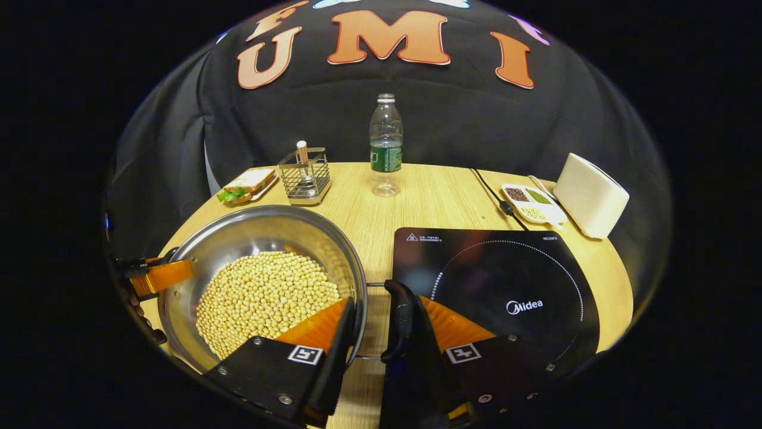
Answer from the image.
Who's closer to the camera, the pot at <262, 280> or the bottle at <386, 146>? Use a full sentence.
Weighing the pot at <262, 280> against the bottle at <386, 146> for camera distance, the nearer is the pot.

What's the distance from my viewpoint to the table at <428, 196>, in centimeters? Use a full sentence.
The table at <428, 196> is at a depth of 40.6 cm.

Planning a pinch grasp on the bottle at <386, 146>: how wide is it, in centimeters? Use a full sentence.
The bottle at <386, 146> measures 5.9 cm across.

